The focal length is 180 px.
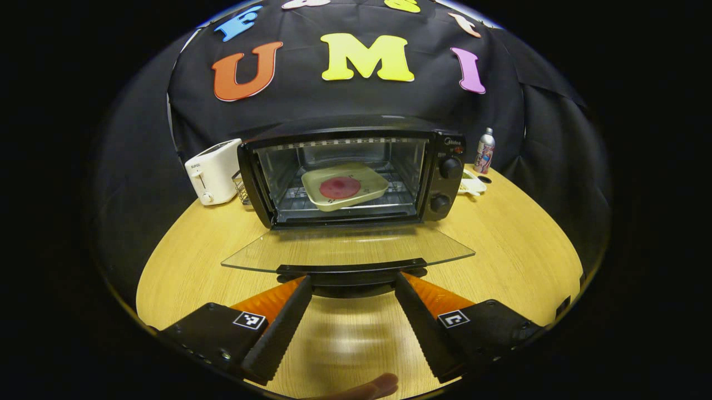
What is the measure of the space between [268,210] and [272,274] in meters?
0.112

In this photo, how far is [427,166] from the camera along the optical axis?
8.76 inches

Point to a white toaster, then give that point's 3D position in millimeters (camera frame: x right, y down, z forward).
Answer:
[214,172], at (-329, -85, 322)

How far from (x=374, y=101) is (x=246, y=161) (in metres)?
0.477

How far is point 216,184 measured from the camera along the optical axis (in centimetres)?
33.9

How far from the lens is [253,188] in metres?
0.226

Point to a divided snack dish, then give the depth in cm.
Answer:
(471,186), 37.7 cm

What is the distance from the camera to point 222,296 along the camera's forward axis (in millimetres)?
173

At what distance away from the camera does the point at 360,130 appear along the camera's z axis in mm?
194

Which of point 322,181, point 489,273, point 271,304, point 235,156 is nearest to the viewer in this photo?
point 271,304

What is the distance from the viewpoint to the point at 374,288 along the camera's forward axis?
0.136m

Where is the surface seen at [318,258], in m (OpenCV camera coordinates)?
(-0.052, 0.091, 0.249)

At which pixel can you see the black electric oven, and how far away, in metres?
[446, 166], 0.213 metres

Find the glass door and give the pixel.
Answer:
[344,250]

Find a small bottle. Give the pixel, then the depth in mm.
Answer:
(484,150), 424 mm

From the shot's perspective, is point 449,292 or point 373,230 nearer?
point 449,292

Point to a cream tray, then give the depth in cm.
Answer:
(370, 179), 31.7 cm

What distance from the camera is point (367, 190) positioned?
0.936ft

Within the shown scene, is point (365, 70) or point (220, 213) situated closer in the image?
point (220, 213)

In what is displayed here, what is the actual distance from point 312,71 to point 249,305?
2.156 feet

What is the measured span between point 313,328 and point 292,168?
13.35 inches

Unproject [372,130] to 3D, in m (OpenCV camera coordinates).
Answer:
(0.023, -0.099, 0.194)

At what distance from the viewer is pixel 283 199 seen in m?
0.298
